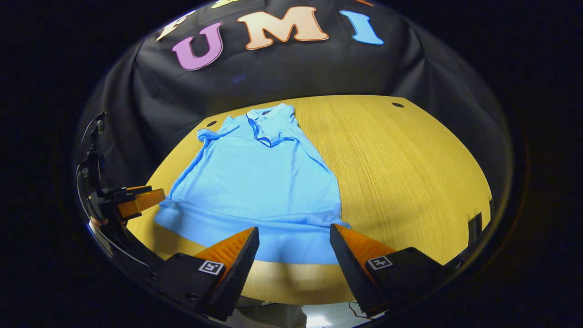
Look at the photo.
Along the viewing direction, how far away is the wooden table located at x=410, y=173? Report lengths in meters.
Estimated at 0.218 meters.
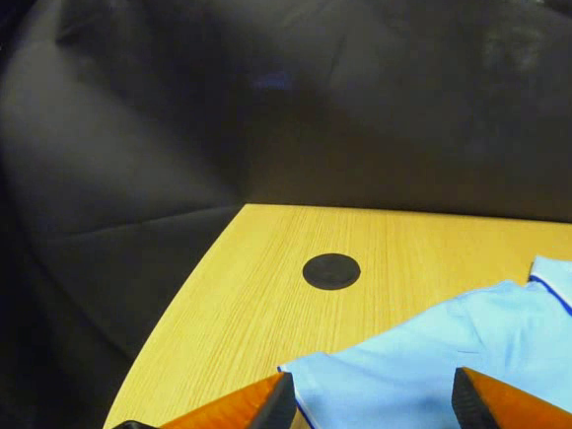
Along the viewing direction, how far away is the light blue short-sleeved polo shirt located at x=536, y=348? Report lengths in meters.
Estimated at 0.138 meters.
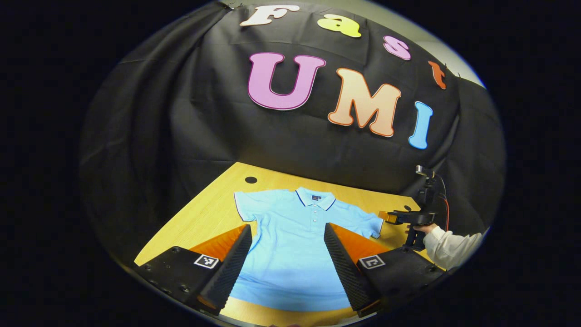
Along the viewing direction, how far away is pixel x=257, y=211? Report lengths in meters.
Estimated at 0.431 meters.
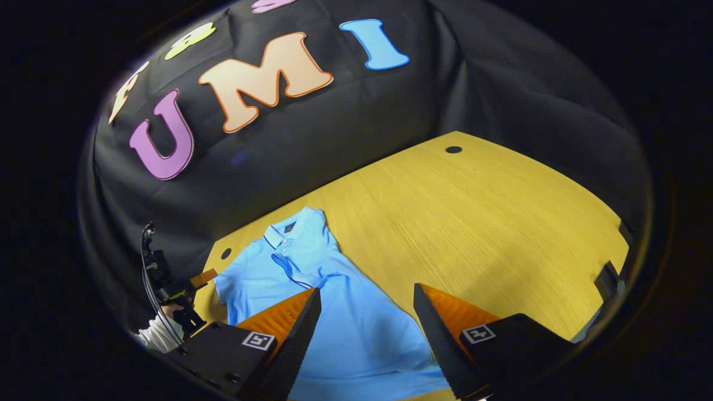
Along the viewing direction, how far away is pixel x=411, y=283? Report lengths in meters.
Estimated at 0.263 meters.
